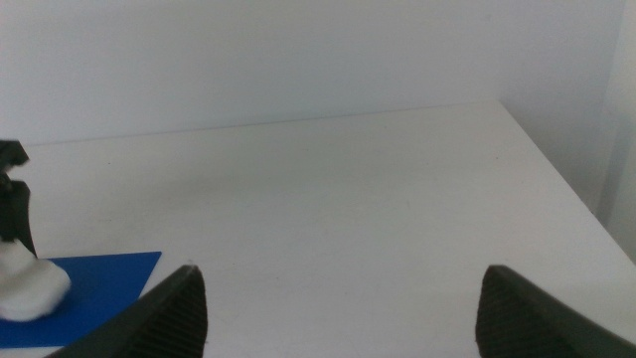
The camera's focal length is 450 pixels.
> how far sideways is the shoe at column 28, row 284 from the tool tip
Left: 0.222 meters.
